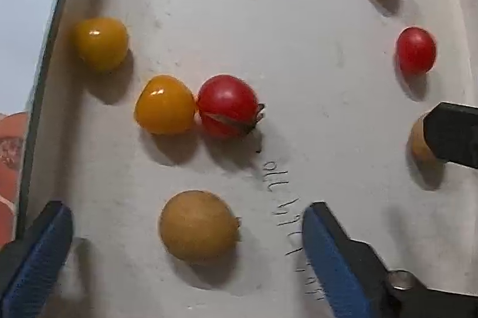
Operator: Wider than 2 in? I mean the round brown fruit at 197,226.
1. No
2. Yes
Robot: 1
Operator: How far does the round brown fruit at 197,226 lie from the point of view of this shot?
1. 7.6 in
2. 4.4 in
Robot: 2
